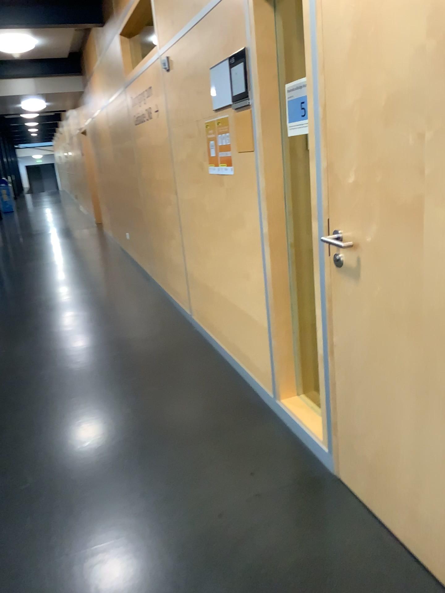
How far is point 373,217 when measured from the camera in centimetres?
152

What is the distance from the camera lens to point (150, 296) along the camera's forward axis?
4914 millimetres

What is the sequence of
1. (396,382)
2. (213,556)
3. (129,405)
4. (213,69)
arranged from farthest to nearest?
(129,405), (213,69), (213,556), (396,382)

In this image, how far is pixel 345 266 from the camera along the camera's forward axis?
68.7 inches

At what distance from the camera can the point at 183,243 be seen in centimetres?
383

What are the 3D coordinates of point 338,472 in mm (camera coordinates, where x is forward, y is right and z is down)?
(2055, 488, 763)

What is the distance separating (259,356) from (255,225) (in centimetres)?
75

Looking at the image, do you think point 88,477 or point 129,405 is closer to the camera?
point 88,477

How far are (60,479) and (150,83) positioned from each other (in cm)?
319

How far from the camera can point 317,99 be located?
1.69m

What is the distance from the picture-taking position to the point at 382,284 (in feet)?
5.05

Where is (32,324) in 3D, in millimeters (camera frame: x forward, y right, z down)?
(4426, -1700, 309)

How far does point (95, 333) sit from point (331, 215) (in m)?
2.78

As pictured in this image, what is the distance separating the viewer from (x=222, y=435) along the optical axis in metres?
2.47

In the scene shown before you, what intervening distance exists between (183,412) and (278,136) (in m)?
1.54

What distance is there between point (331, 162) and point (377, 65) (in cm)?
38

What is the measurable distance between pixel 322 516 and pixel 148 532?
66 cm

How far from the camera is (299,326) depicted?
2.49m

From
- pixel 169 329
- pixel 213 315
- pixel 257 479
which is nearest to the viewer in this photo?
pixel 257 479

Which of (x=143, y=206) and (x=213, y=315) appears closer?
(x=213, y=315)

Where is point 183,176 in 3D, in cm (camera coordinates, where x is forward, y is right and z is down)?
(352, -27, -82)

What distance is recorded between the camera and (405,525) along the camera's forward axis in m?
1.65

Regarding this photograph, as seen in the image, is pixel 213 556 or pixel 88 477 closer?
pixel 213 556
